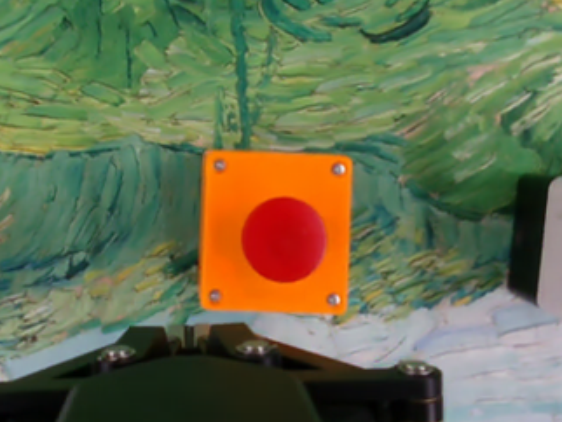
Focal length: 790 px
The orange box is at a depth of 0.384 meters.
The width of the orange box is 0.073 meters.
A straight line from the orange box at column 248, row 176 to the small red cap at column 283, row 229 would be 0.034 meters long.
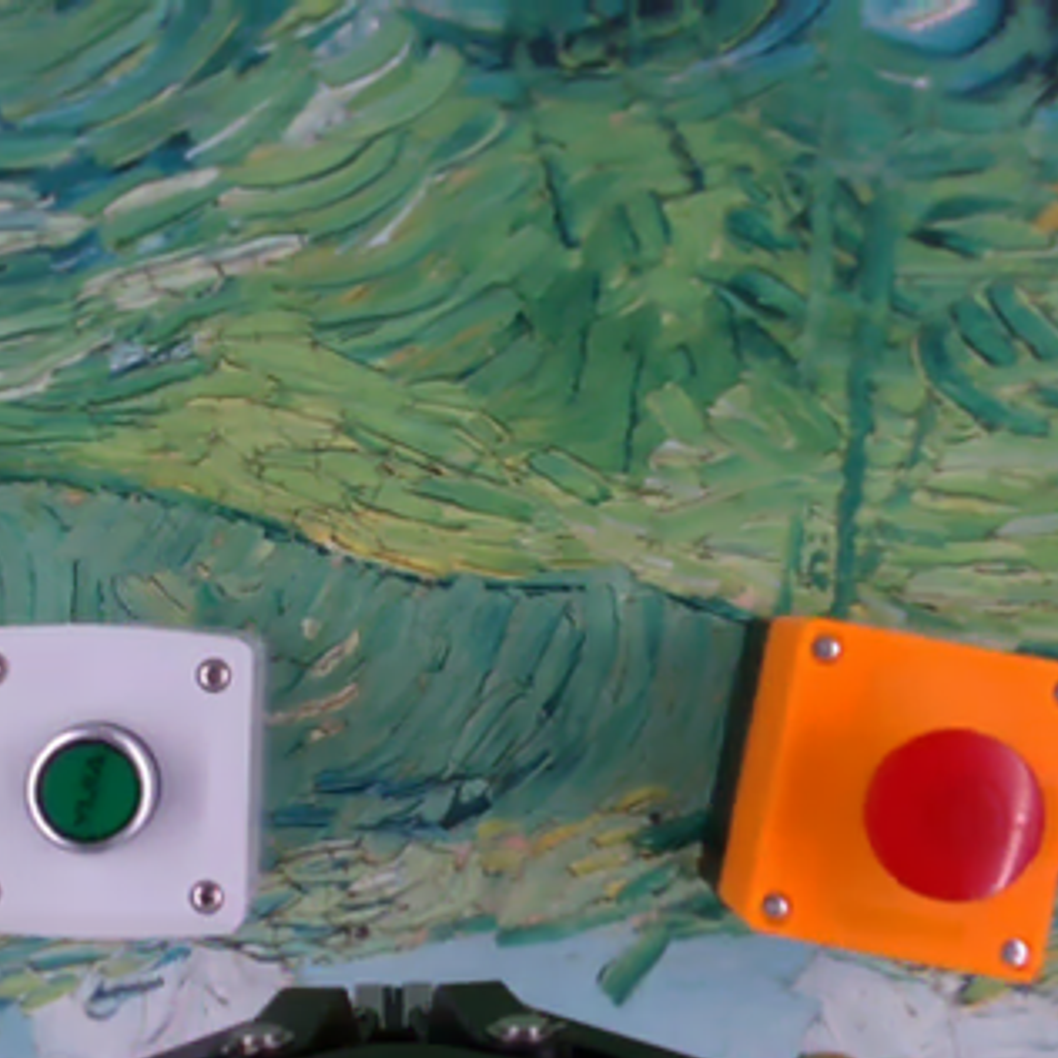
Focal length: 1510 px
The orange box is at a depth of 0.345 meters.
A straight line from the small red cap at column 959, row 791 to the orange box at column 892, row 838 would be 0.019 meters long.
